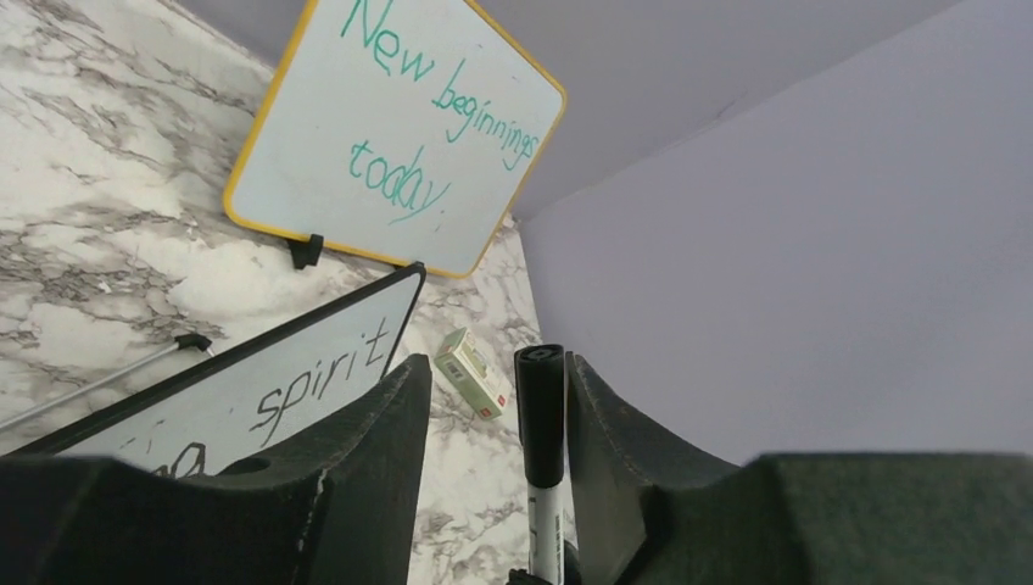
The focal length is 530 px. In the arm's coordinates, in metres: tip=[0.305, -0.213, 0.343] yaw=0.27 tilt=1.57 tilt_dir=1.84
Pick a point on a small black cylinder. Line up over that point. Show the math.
Small black cylinder: at (540, 358)
Where the gripper would land: (19, 553)
Error right in the picture: about -0.007 m (as if seen from straight overhead; perspective puts the point's pixel right of the landing spot)
Error up in the picture: about -0.010 m (as if seen from straight overhead; perspective puts the point's pixel above the landing spot)
Picture right, in the arm's axes = (cos(yaw), sin(yaw)) = (cos(0.27), sin(0.27)) = (0.964, 0.267)
Picture up, in the arm's axes = (-sin(yaw), cos(yaw)) = (-0.267, 0.964)
Move = error right * picture right + error up * picture up = -0.007 * (0.964, 0.267) + (-0.010) * (-0.267, 0.964) = (-0.004, -0.012) m
Goal = tip + move = (0.305, -0.213) + (-0.004, -0.012) = (0.301, -0.225) m
Distance to move = sqrt((-0.004)^2 + (-0.012)^2) = 0.013 m
Lined up before moving (within 0.02 m)? 0.013 < 0.02, so yes
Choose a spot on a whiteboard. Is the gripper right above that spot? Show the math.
Whiteboard: at (407, 121)
Where the gripper would land: (19, 553)
Error right in the picture: about 0.074 m
Error up in the picture: about 0.391 m
Picture right, in the arm's axes = (cos(yaw), sin(yaw)) = (cos(0.27), sin(0.27)) = (0.964, 0.267)
Picture up, in the arm's axes = (-sin(yaw), cos(yaw)) = (-0.267, 0.964)
Move = error right * picture right + error up * picture up = 0.074 * (0.964, 0.267) + 0.391 * (-0.267, 0.964) = (-0.033, 0.397) m
Goal = tip + move = (0.305, -0.213) + (-0.033, 0.397) = (0.272, 0.184) m
Distance to move = sqrt((-0.033)^2 + 0.397^2) = 0.398 m
Lined up (within 0.02 m)? 0.398 >= 0.02, so no
